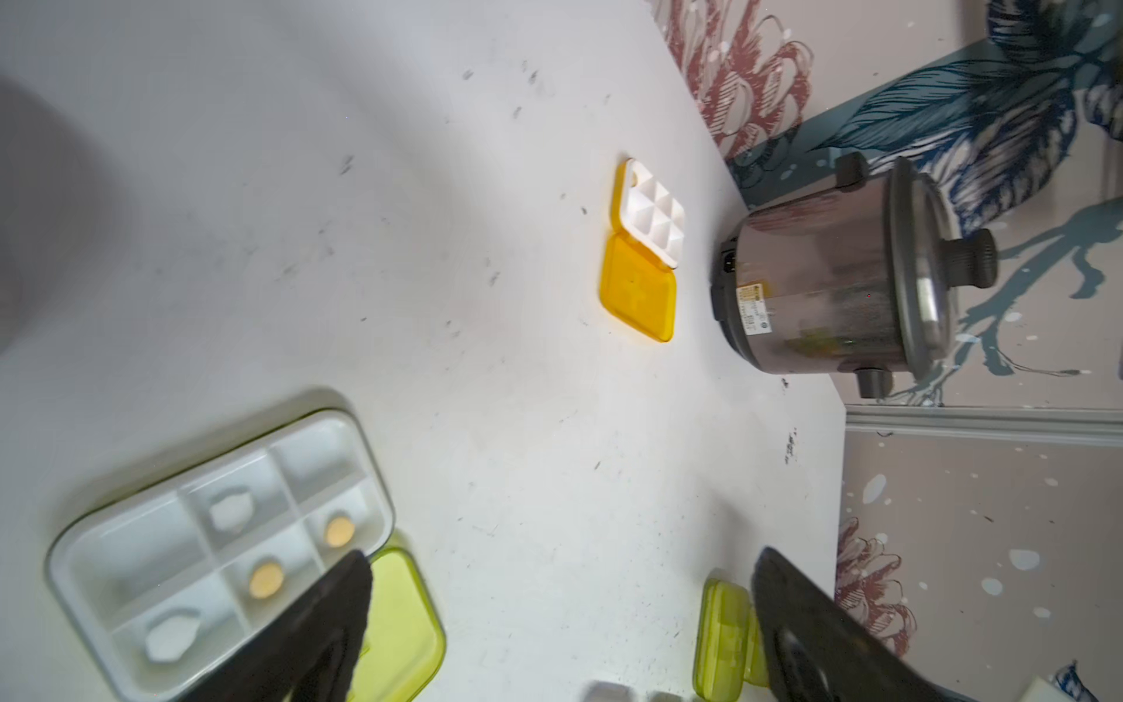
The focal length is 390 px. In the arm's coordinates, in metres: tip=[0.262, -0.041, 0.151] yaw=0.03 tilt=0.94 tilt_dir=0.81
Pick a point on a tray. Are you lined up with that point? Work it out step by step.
Tray: at (142, 561)
Spot straight below the gripper: (364, 481)
Offset right in the picture ≈ -0.074 m
Offset up in the picture ≈ -0.017 m
Picture right, in the arm's axes = (cos(yaw), sin(yaw)) = (cos(0.03), sin(0.03)) = (1.000, 0.030)
Picture up, in the arm's axes = (-sin(yaw), cos(yaw)) = (-0.030, 1.000)
Move = offset right * picture right + offset up * picture up = -0.074 * (1.000, 0.030) + (-0.017) * (-0.030, 1.000) = (-0.073, -0.019) m
New position = tip + move = (0.262, -0.041) + (-0.073, -0.019) = (0.189, -0.060) m
Distance to move = sqrt((-0.073)^2 + (-0.019)^2) = 0.075 m
Lined up (within 0.02 m)? 0.075 >= 0.02, so no
